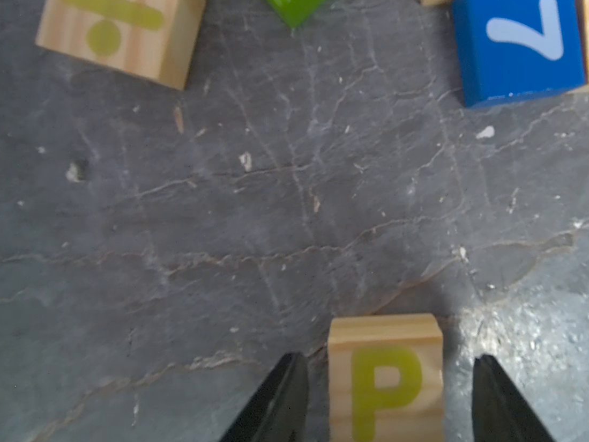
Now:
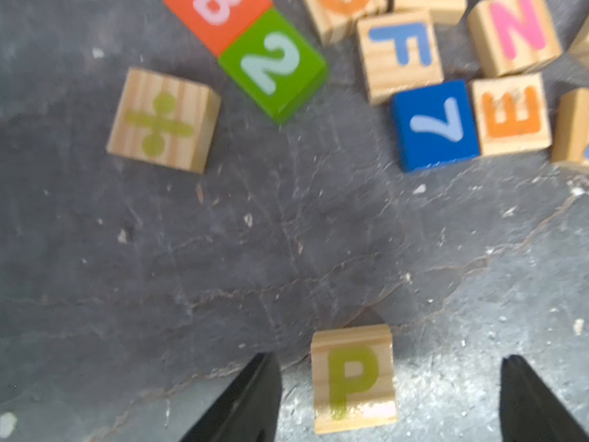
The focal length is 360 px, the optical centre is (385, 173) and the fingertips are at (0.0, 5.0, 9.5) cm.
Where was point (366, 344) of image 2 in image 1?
[406, 345]
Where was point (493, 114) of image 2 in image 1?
out of view
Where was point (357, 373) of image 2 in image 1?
[392, 382]
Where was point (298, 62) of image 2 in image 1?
out of view
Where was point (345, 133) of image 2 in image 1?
[384, 45]
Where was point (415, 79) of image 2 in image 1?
out of view
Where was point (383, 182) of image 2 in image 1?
[435, 119]
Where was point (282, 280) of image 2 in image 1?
[291, 246]
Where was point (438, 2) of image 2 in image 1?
out of view
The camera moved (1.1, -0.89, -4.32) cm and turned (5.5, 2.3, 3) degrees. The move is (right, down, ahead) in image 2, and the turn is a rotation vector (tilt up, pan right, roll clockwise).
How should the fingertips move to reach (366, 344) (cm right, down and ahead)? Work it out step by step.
Match in image 1: (406, 345)
Lens distortion: small
Corrected for the turn = (406, 345) rotated by (-5.5, -2.3, -3) degrees = (403, 388)
Disparity in y = 388 - 344 = 44 px
Pixels from centre = 388 - 173 = 215 px
Depth = (focal length * move down - pixels from centre * move ahead) / disparity = (360 * (-0.89) - 215 * (-4.32)) / 44 = (-320.4 - (-928.8)) / 44 = 608.4 / 44 = 13.8 cm
Right of the camera ≈ -0.7 cm
Down from the camera ≈ 6.2 cm
From the fingertips = (right, down, depth) - fingertips = (-0.7, 6.2, 13.8) - (0.0, 5.0, 9.5) = (-0.7, 1.2, 4.3) cm
Is that point where the fingertips would close? no
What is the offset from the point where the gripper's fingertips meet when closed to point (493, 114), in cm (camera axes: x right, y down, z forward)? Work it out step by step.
Match in image 1: out of view, so can't triangulate
Depth by eye ≈ 14.5 cm
Right of the camera ≈ 4.4 cm
Down from the camera ≈ -2.2 cm
From the fingertips = (right, down, depth) - fingertips = (4.4, -2.2, 14.5) - (0.0, 5.0, 9.5) = (4.4, -7.2, 5.0) cm
Is that point where the fingertips would close? no
